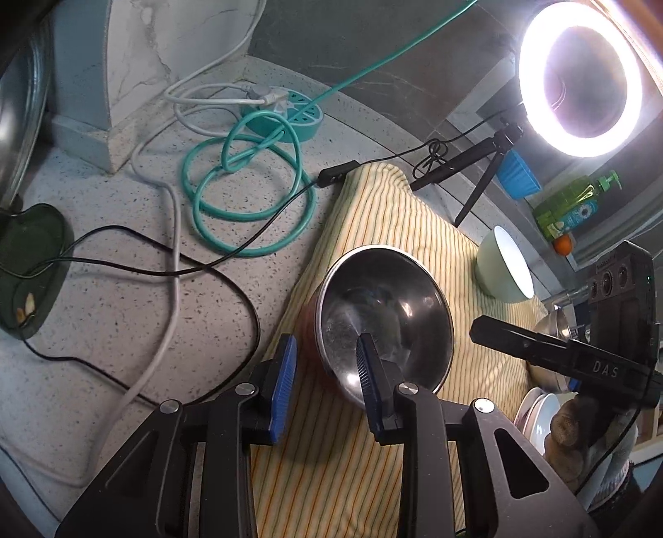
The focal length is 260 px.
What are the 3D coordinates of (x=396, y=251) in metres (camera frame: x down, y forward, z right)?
(-0.016, 0.172, 0.048)

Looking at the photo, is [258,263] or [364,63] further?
[364,63]

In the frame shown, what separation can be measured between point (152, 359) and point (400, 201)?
31.0 centimetres

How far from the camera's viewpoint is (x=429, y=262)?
27.5 centimetres

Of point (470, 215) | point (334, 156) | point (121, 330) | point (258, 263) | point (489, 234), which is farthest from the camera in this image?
point (470, 215)

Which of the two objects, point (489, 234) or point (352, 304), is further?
point (489, 234)

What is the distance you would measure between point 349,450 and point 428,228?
0.266 meters

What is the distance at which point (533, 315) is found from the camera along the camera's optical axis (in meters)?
0.374

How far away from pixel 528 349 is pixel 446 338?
0.064 meters

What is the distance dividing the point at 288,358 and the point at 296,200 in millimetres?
208

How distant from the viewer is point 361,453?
0.531ft

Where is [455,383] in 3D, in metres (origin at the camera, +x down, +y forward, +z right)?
(0.116, 0.224, 0.135)

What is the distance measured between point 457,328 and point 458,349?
23mm

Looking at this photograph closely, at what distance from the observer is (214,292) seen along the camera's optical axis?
19.6 cm

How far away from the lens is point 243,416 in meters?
0.066

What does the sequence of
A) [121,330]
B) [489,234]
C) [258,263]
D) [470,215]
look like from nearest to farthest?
[121,330] → [258,263] → [489,234] → [470,215]

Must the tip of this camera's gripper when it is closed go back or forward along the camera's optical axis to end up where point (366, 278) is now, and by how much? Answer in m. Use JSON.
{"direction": "forward", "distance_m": 0.051}

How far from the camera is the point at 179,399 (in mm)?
150

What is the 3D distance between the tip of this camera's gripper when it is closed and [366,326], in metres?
0.055

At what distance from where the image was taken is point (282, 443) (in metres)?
0.142

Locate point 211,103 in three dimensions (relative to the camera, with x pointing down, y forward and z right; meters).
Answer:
(-0.164, 0.185, -0.112)

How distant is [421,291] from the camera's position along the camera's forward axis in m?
0.182

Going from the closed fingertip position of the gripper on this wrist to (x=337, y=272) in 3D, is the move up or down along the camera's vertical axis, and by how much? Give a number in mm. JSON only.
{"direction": "up", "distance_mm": 36}

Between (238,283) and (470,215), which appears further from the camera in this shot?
(470,215)

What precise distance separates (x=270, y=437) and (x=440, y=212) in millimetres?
426

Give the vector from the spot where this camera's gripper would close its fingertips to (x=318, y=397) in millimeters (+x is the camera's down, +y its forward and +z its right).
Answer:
(53, 36, -6)

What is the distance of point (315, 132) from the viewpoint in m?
0.325
